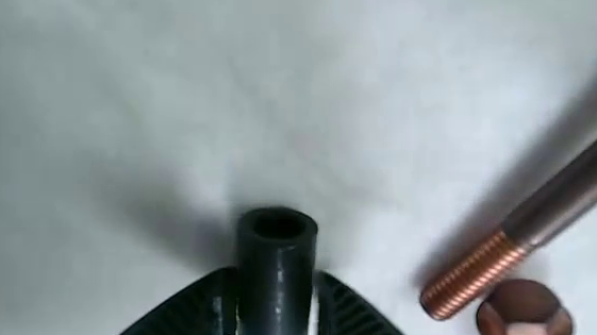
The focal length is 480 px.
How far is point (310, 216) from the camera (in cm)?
11.4
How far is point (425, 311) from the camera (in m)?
0.123
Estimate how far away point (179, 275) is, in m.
0.123
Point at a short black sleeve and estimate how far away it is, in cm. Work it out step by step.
Position in the image: (278, 266)
Opposite edges: (238, 284), (313, 286)
Size in the image = √((313 − 238)² + (286 − 284)²) = 75 px
Real size ≈ 1.9 cm
Depth = focal length × real size ÷ size in the image = 480 × 1.9 ÷ 75 = 12.2 cm
